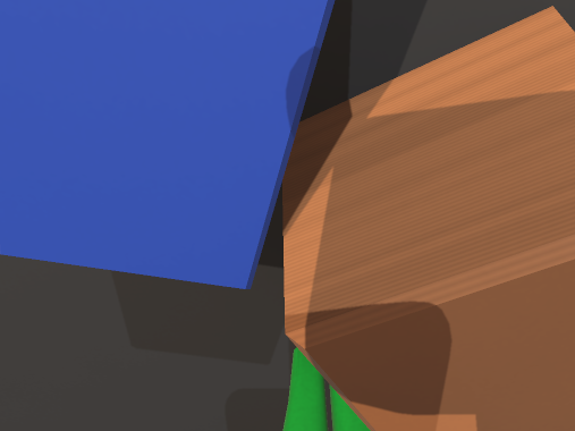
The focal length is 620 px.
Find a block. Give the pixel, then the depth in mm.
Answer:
(146, 85), 54 mm

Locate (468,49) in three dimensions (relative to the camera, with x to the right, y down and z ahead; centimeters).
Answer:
(2.4, -2.2, 8.3)

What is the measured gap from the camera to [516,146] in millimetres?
67

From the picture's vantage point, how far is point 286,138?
5.8 cm

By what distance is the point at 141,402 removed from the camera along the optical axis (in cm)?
14.5

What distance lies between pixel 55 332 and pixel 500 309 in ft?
0.317

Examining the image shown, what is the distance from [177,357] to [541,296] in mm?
91

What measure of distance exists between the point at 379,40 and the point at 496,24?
16 millimetres

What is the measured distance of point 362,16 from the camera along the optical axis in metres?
0.082

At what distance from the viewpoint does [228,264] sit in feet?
0.229

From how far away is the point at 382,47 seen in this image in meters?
0.086

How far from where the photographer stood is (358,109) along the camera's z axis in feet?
0.283

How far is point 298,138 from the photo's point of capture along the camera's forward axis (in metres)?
0.089

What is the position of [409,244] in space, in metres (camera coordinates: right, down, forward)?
(0.013, 0.003, 0.065)

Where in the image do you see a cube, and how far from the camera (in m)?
(475,253), 0.060 m
